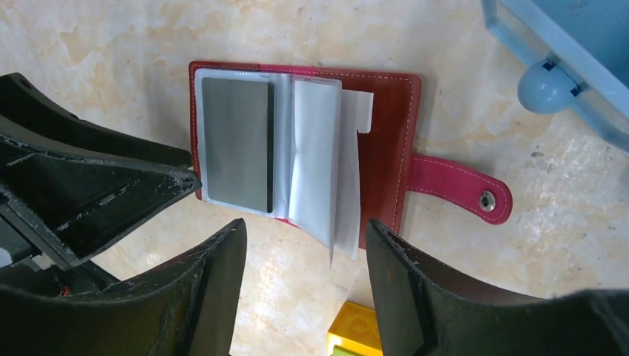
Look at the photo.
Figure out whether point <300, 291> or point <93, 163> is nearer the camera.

Point <93, 163>.

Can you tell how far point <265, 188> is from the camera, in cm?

~21.2 cm.

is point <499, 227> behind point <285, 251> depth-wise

No.

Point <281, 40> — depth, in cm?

~19.2 cm.

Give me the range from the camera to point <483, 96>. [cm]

~15.4 cm.

